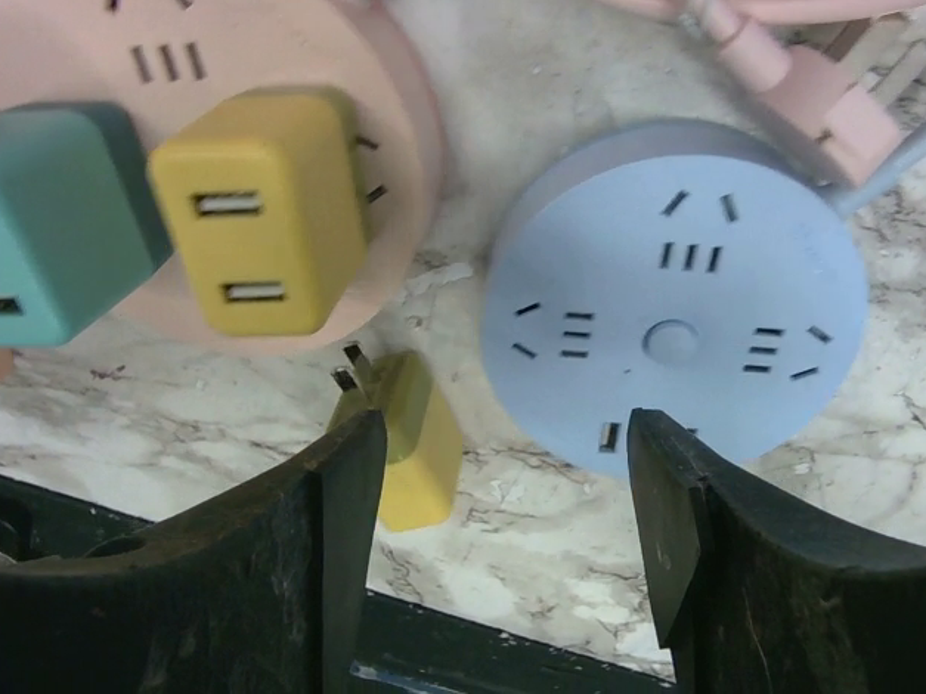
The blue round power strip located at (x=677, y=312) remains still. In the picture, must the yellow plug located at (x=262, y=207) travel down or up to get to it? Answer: down
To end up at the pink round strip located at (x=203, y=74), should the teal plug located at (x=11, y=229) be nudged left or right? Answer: right
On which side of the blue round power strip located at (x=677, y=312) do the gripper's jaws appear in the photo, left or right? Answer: left
